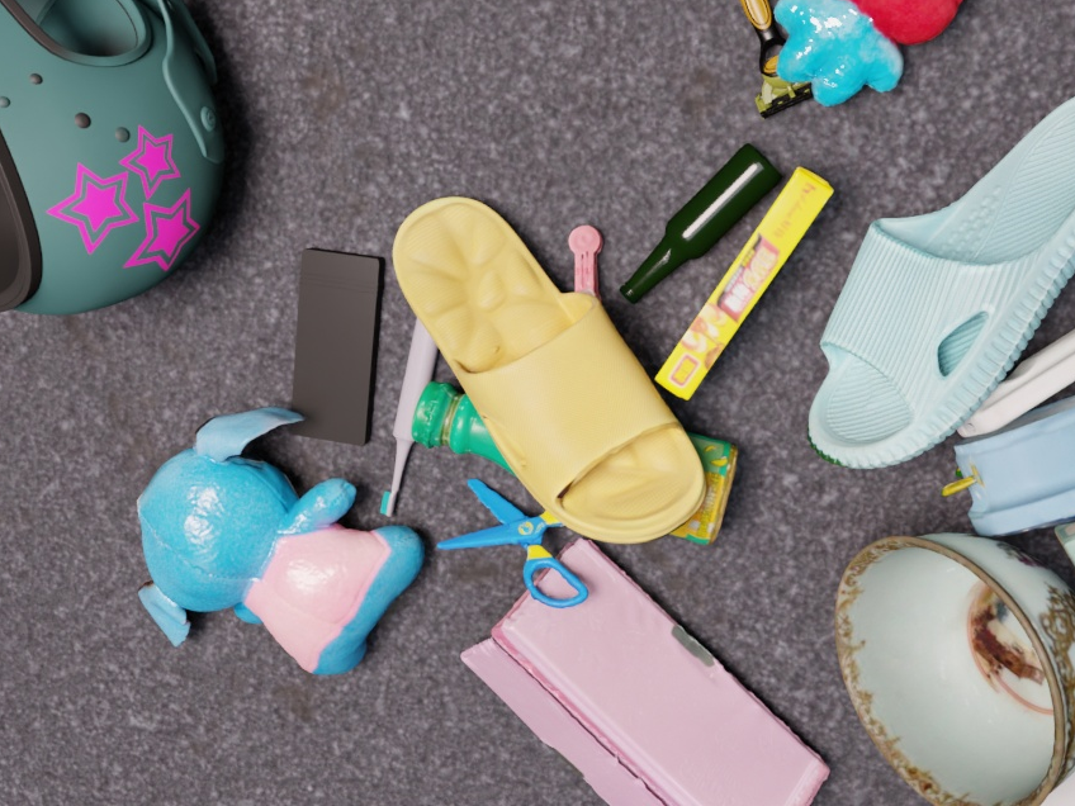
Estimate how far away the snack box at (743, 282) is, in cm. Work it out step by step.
Endpoints: (818, 176), (670, 392)
Real size ≈ 16.1 cm
Size in the image = √((818 − 670)² + (392 − 176)²) = 262 px
Focal length ≈ 1160 px
Distance from the camera = focal length × real size / size in the image = 1160 × 16.1 / 262 = 71.3 cm
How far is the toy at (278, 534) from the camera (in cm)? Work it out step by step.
Endpoints: (141, 540), (423, 542)
Real size ≈ 19.6 cm
Size in the image = √((423 − 141)² + (542 − 540)²) = 282 px
Distance from the camera = focal length × real size / size in the image = 1160 × 19.6 / 282 = 80.6 cm
